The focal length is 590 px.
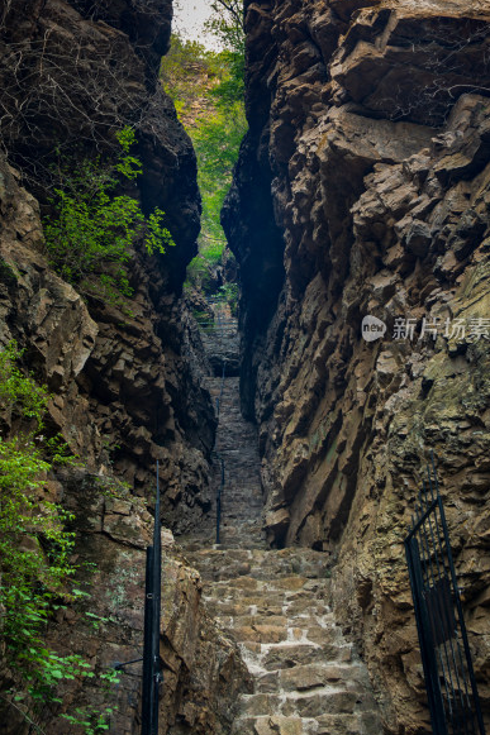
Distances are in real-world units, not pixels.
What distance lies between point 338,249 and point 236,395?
1117cm

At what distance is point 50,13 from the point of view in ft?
28.2

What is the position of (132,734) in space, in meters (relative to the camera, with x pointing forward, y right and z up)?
(4.37, -0.80, -2.59)

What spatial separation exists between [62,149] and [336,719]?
8391 mm

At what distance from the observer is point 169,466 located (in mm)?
11538

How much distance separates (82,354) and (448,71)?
6492mm

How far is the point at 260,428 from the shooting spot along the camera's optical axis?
50.6ft

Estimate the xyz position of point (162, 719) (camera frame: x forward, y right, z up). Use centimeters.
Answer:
(478, -64, -271)

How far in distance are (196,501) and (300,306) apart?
4.76 metres

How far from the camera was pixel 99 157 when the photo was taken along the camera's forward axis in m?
9.46

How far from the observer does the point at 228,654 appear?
589 cm

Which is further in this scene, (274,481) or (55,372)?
(274,481)

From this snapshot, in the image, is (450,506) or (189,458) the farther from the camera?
(189,458)

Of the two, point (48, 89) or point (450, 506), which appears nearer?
point (450, 506)

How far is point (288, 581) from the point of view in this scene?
26.9 feet

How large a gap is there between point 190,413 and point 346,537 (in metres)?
6.96

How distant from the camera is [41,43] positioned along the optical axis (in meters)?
8.23

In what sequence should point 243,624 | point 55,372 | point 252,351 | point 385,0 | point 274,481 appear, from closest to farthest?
1. point 55,372
2. point 243,624
3. point 385,0
4. point 274,481
5. point 252,351

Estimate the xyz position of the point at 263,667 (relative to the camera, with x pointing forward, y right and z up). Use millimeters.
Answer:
(6344, 187, -3068)

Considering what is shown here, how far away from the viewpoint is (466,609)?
475 centimetres

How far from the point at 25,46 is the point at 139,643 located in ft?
23.5

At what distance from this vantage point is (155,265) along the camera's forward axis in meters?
11.7

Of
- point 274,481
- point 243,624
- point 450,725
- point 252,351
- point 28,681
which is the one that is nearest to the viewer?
point 28,681
